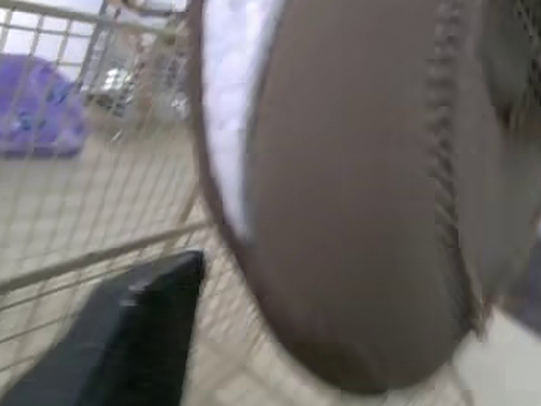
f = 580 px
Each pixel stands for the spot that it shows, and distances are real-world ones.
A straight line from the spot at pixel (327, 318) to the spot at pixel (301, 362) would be 9 mm long.
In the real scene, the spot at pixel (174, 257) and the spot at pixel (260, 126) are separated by 30 mm, point to point.
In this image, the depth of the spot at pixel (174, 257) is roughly 98 mm.
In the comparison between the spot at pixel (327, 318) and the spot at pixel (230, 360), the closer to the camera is the spot at pixel (327, 318).
